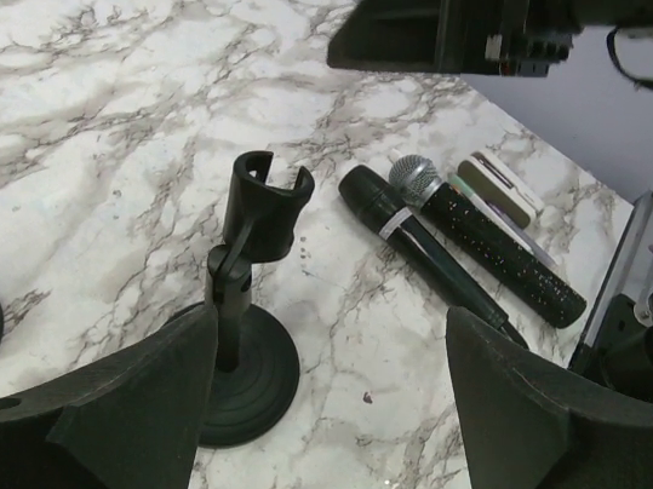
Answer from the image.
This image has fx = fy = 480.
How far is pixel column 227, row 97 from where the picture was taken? 0.519 meters
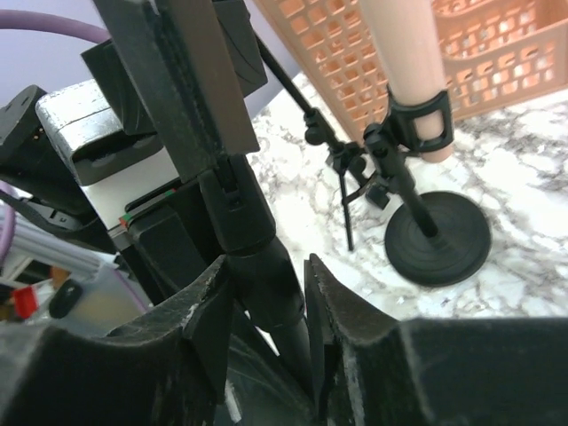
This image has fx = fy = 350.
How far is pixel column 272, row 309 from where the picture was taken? 0.134 meters
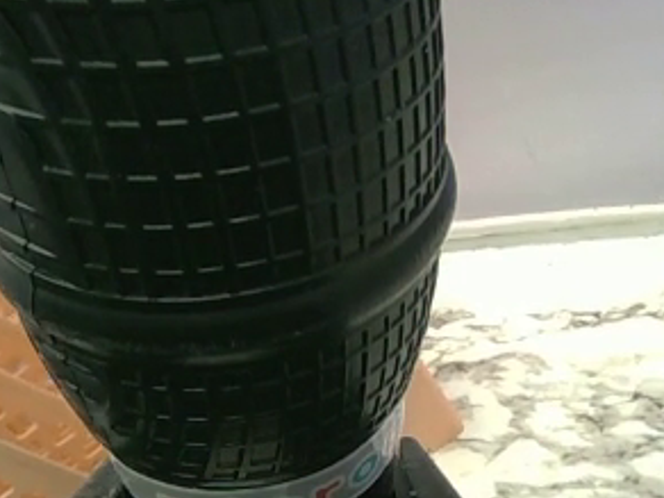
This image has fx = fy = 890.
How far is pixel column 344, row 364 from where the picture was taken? 0.086 meters
